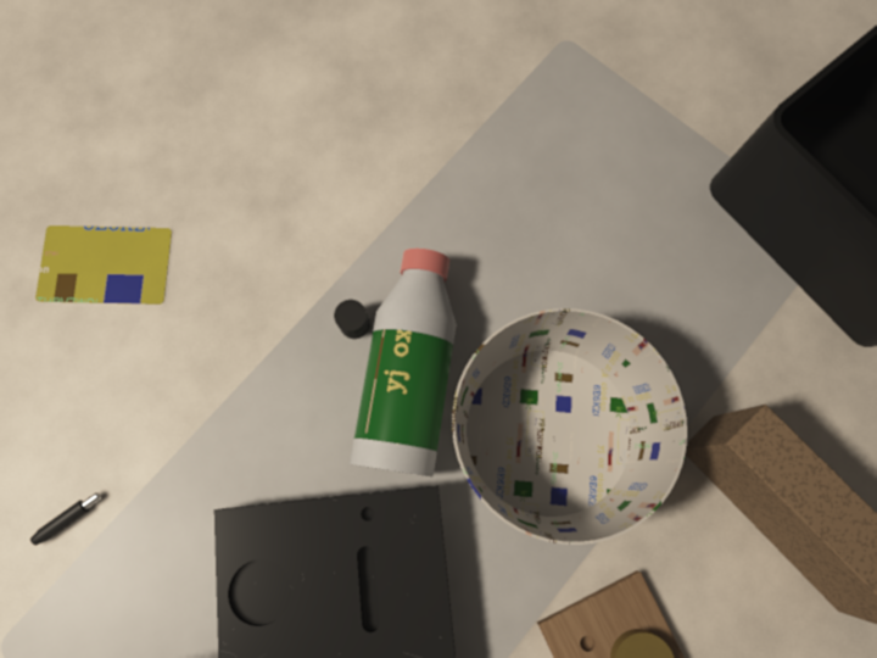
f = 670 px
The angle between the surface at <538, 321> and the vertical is 4 degrees.
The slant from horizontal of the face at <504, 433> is 0 degrees.
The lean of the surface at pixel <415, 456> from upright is 56 degrees.
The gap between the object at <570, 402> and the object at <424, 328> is 1 cm.
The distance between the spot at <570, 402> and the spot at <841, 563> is 17 cm.
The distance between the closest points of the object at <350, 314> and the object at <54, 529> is 18 cm.
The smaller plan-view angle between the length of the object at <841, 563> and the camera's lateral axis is 48 degrees.
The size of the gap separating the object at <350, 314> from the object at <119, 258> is 12 cm.
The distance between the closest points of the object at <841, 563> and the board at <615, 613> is 7 cm.
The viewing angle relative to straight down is 13 degrees.
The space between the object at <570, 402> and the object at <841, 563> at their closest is 2 cm.
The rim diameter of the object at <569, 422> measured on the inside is 12 cm.
